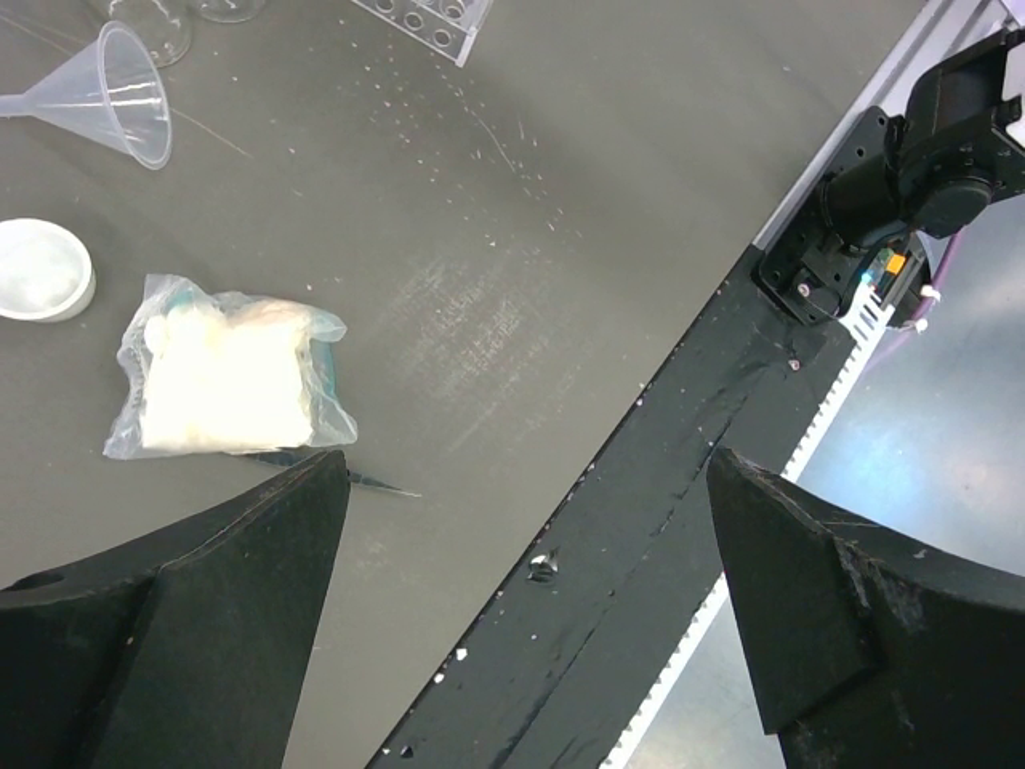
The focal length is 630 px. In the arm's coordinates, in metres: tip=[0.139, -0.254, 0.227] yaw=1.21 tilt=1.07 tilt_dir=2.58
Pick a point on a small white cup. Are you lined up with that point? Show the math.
Small white cup: at (48, 279)
Where the gripper would land if lowered straight down: (400, 479)
Gap right in the image ~ -0.164 m
Gap up in the image ~ 0.087 m
Image right, in the arm's axes = (cos(yaw), sin(yaw)) = (cos(1.21), sin(1.21)) = (0.353, 0.936)
Image up, in the arm's axes = (-sin(yaw), cos(yaw)) = (-0.936, 0.353)
Move = gap right * image right + gap up * image up = -0.164 * (0.353, 0.936) + 0.087 * (-0.936, 0.353) = (-0.139, -0.123) m
New position = tip + move = (0.139, -0.254) + (-0.139, -0.123) = (0.000, -0.377) m
Length of the move = sqrt((-0.139)**2 + (-0.123)**2) = 0.186 m
Lined up (within 0.02 m)? 0.186 >= 0.02, so no
